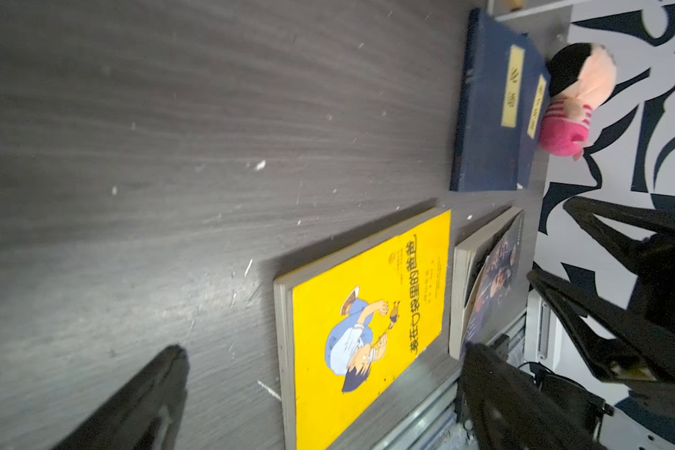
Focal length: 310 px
Input: The yellow cover label at pixel (516, 57) — left of the gripper or not? Yes or no?
Output: No
Input: You're looking through the wrist camera. How would you move to aim straight at the navy book at pixel (503, 97) (cm)? Just the number. Count left and down as positive.
Output: (-22.8, -1.0)
Input: How far forward of the tool tip is the navy book at pixel (503, 97), along the tool axis (cm)? Just the number.
Output: 32.6
Input: How far must the end effector move forward until its tips are level with the yellow cover label at pixel (516, 57) (cm)? Just the number.
Output: 35.1
